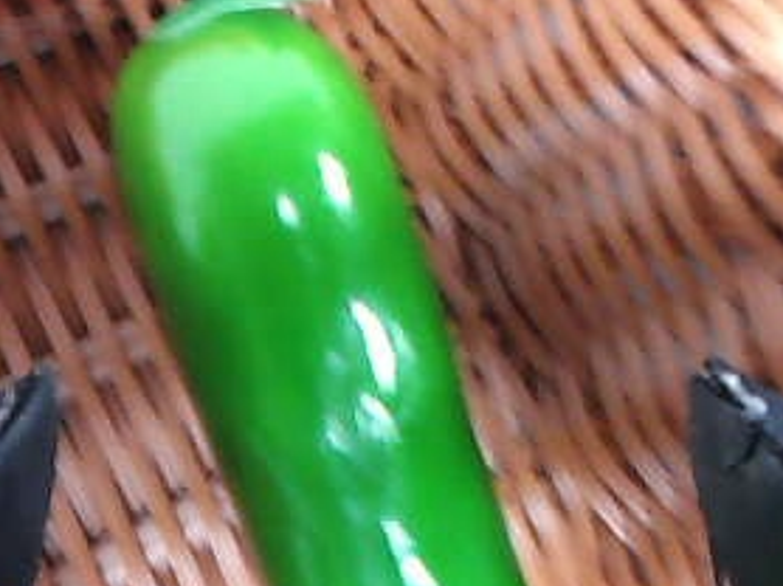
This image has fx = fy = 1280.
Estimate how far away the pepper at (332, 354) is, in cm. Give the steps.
Physical size ≈ 3.0 cm
Endpoints: (197, 400), (443, 318)
Size in the image = sqrt((443 - 197)^2 + (400 - 318)^2) = 259 px
Depth = focal length * physical size / size in the image = 1280 * 3.0 / 259 = 14.8 cm
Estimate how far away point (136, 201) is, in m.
0.149
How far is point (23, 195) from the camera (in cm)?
17.2
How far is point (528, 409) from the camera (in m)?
0.174
